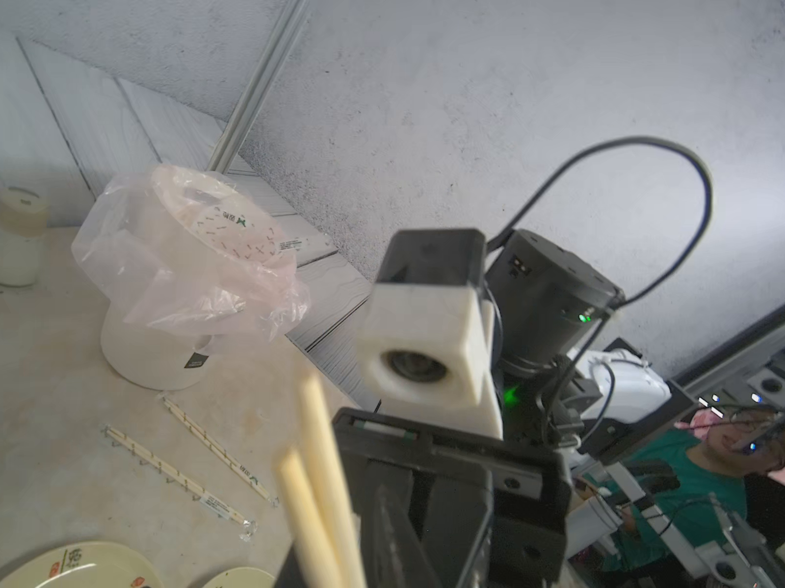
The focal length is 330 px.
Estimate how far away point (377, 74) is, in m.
0.653
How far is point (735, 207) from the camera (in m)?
0.536
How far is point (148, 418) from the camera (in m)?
0.434
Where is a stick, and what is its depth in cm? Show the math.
Location: (177, 413)
Edges: (163, 400), (277, 504)
Size in pixels = √((277 - 163)² + (504 - 400)²) = 154 px
True size ≈ 21.2 cm
Distance = focal length · true size / size in pixels = 330 · 21.2 / 154 = 45.4 cm
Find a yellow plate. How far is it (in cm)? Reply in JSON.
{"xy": [95, 564], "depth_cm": 30.5}
